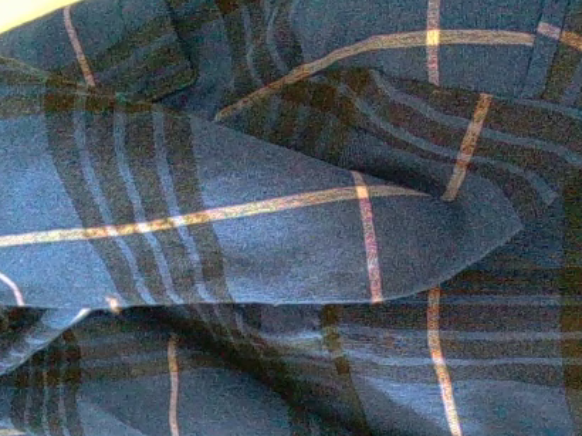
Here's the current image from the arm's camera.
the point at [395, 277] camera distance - 5.9in.
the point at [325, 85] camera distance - 6.8in.
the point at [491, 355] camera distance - 6.4in.
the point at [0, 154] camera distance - 6.8in.
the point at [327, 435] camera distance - 7.7in.
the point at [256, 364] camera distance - 8.5in.
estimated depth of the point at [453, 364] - 6.7in.
